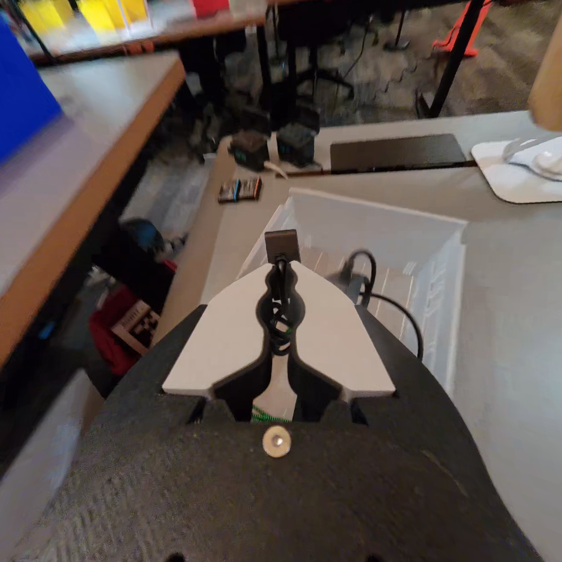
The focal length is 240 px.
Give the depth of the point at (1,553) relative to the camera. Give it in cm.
23.4 cm
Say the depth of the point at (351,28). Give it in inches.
108.7 in
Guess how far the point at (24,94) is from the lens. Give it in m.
0.333 m
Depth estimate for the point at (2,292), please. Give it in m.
0.198 m
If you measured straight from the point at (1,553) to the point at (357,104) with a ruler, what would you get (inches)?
103.5 in
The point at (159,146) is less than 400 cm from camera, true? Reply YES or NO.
YES
